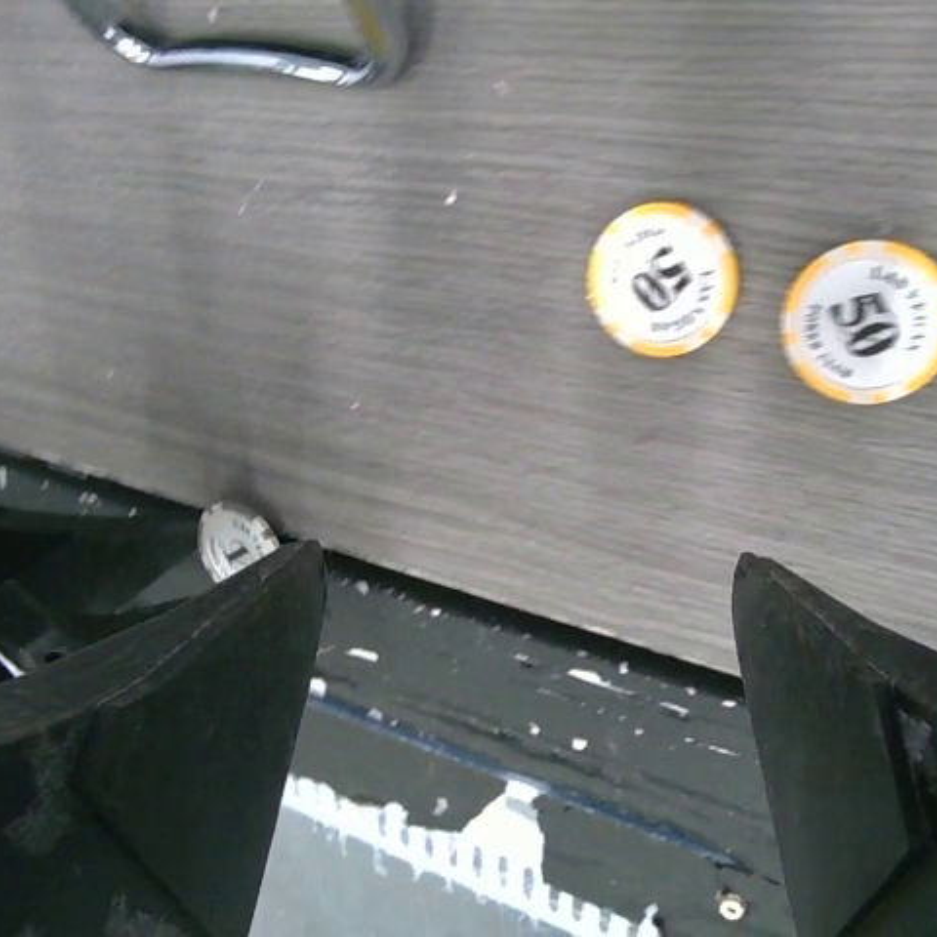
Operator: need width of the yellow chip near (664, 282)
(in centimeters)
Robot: 4.0 centimeters
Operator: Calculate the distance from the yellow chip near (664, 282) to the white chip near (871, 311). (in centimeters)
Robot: 5.2 centimeters
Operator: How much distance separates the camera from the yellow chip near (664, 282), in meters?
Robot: 0.221 meters
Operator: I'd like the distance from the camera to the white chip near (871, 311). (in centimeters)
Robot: 20.2 centimeters
